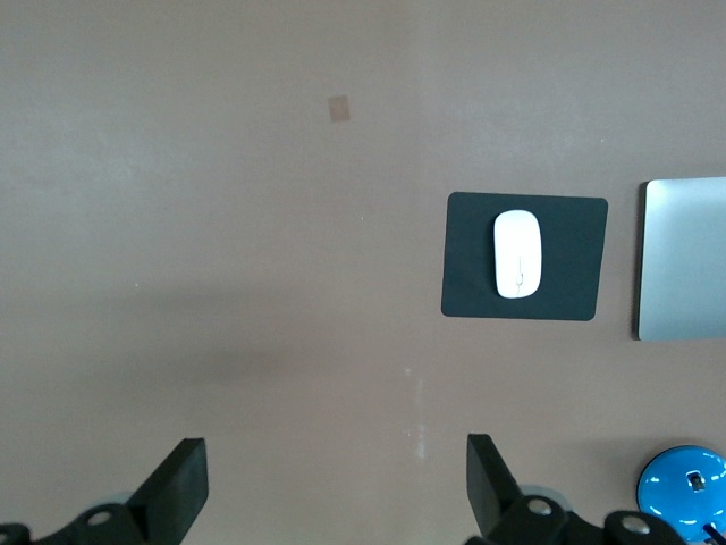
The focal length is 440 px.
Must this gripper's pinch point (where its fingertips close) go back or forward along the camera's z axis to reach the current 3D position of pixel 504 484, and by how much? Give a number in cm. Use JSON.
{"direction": "back", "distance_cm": 4.8}

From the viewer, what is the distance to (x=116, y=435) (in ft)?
2.013

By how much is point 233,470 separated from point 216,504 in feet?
0.202

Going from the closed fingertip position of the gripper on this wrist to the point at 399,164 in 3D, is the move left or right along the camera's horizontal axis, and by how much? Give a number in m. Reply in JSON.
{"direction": "right", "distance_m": 0.052}

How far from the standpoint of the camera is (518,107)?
0.540 meters

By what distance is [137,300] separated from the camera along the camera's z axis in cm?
58.0

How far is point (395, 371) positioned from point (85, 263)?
1.421 feet

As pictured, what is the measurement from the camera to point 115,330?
23.10 inches

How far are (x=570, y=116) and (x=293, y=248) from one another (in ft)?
1.260

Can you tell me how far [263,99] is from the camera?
0.536 meters

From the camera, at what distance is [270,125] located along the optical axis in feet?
1.776

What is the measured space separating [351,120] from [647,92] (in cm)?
36.7

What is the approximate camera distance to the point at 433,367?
0.599m

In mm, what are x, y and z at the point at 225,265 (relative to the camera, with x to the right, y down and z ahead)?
(-184, -16, 572)

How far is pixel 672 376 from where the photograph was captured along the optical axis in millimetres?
604

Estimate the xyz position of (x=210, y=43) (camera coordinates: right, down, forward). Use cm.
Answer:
(-18.8, -28.1, 52.4)

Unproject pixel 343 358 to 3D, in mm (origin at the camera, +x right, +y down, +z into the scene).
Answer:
(-32, 109, 596)

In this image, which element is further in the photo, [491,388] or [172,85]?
[491,388]

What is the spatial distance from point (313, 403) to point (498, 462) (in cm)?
50.8

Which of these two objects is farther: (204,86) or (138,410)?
(138,410)

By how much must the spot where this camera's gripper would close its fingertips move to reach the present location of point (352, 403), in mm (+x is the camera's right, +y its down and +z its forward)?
(-9, 112, 443)

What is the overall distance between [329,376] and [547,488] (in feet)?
1.175

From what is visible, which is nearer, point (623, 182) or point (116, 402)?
point (623, 182)

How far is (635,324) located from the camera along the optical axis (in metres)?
0.590

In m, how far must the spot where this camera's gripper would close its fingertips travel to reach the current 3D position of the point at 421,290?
0.426
